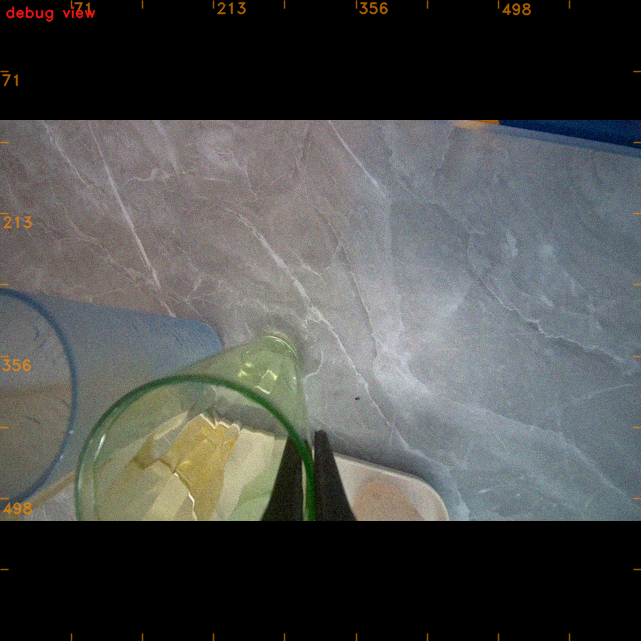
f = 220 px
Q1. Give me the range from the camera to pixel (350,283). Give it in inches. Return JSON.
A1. {"estimate_in": 8.7}

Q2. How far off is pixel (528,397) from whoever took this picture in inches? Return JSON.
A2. {"estimate_in": 8.0}

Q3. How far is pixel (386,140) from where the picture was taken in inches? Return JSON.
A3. {"estimate_in": 8.9}

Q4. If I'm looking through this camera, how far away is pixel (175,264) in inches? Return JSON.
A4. {"estimate_in": 9.3}

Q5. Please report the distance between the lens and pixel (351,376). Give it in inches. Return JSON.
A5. {"estimate_in": 8.5}

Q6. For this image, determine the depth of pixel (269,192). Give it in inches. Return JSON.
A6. {"estimate_in": 9.2}

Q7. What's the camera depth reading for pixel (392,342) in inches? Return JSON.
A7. {"estimate_in": 8.5}

